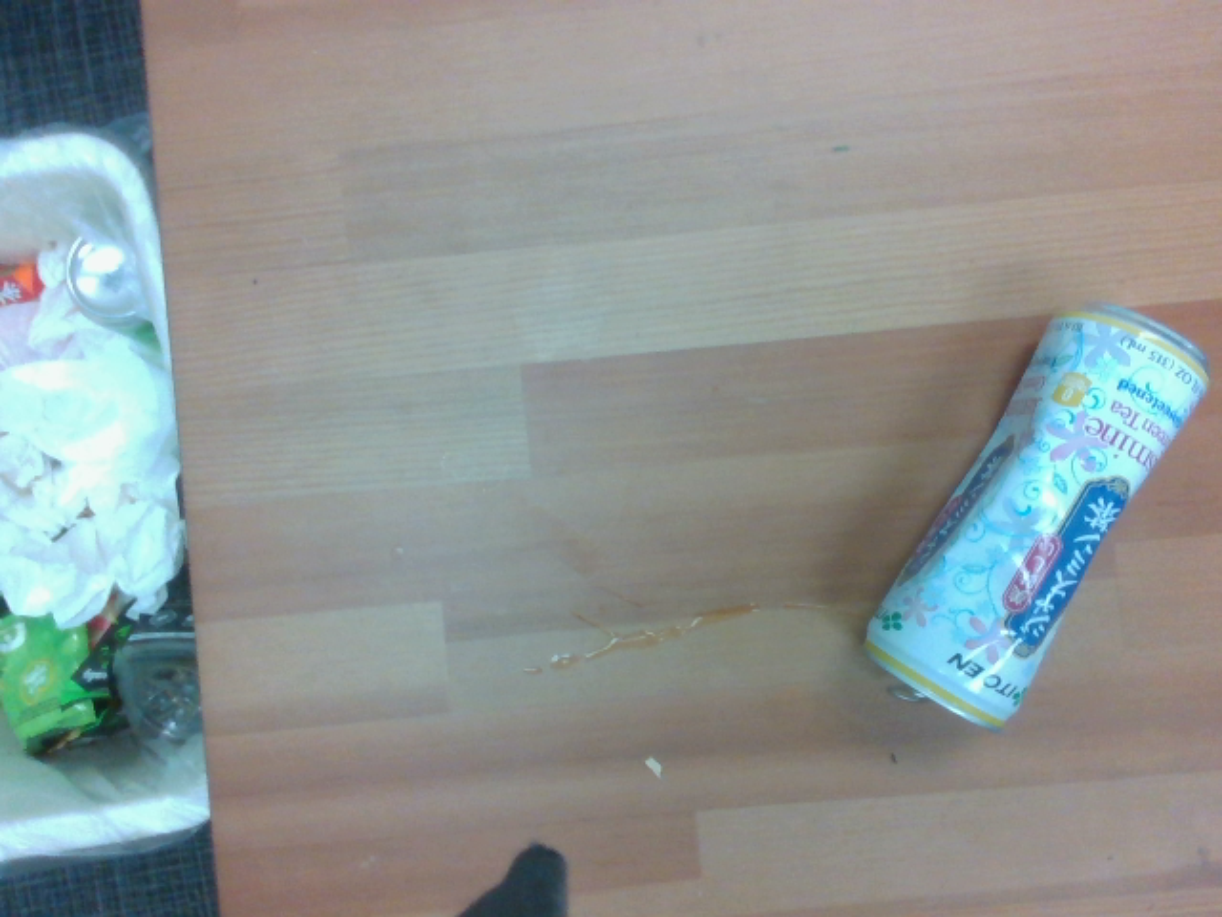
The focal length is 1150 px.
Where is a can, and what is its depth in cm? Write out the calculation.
Position in the image: (965, 625)
Edges: (925, 696), (1148, 319)
Size in pixels = √((1148 − 925)² + (696 − 319)²) = 438 px
Real size ≈ 13.9 cm
Depth = focal length × real size / size in pixels = 1150 × 13.9 / 438 = 36.5 cm
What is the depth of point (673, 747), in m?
0.42
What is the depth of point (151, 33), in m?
0.44
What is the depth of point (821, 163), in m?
0.42
